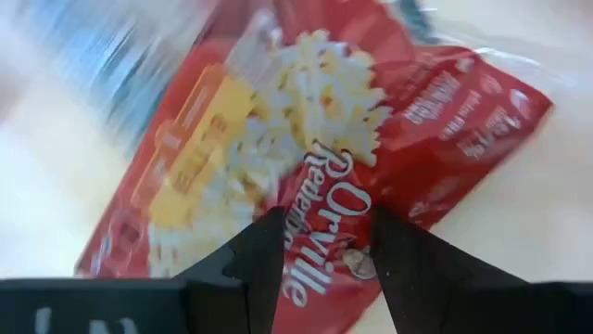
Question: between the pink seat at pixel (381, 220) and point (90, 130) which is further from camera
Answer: Not in the image.

Question: What distance separates the red popcorn bag at pixel (352, 176) from the camera, in centimetres?
Answer: 9.2 cm.

Question: How far back from the lens is point (372, 200), in centimetres?
Answer: 9.3 cm.

